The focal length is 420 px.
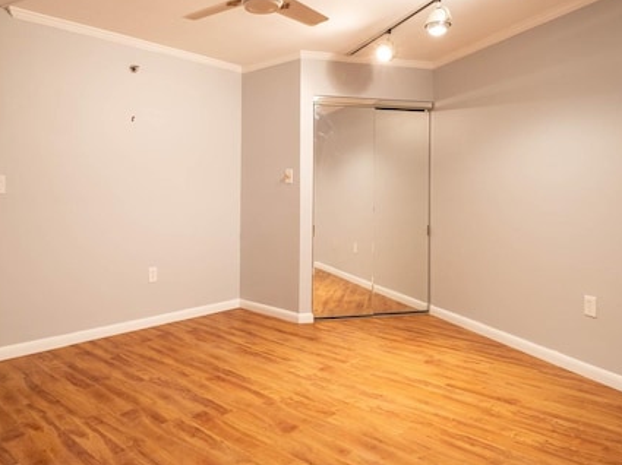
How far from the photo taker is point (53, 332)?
321 cm

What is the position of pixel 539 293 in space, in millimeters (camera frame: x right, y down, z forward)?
(1740, 447, 3619)

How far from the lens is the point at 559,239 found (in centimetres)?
343

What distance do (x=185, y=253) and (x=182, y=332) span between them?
78 centimetres

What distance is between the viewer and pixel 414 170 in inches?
181

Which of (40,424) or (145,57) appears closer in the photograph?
(40,424)

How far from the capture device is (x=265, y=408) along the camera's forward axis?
8.44 feet

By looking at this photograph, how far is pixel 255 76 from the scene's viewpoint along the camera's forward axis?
4338mm

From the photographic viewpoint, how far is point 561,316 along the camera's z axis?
3.47 m

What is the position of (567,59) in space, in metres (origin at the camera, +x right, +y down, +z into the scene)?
(1.85, -1.29, 3.25)

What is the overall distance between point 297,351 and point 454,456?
1.48 metres

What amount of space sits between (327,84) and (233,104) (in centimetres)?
104

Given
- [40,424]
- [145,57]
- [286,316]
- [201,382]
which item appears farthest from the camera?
[286,316]

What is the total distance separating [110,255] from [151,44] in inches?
77.5

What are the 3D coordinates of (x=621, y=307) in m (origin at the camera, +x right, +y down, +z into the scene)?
(1.98, 0.46, 3.11)

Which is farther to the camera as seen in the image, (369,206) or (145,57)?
(369,206)

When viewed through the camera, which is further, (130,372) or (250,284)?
(250,284)

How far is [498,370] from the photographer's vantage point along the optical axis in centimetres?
335

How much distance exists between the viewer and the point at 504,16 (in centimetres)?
334

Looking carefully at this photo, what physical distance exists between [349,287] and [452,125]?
1940 mm

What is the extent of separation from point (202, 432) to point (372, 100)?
11.1ft

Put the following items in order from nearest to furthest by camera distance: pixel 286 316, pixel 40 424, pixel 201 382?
1. pixel 40 424
2. pixel 201 382
3. pixel 286 316

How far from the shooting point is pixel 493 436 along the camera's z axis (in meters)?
2.47
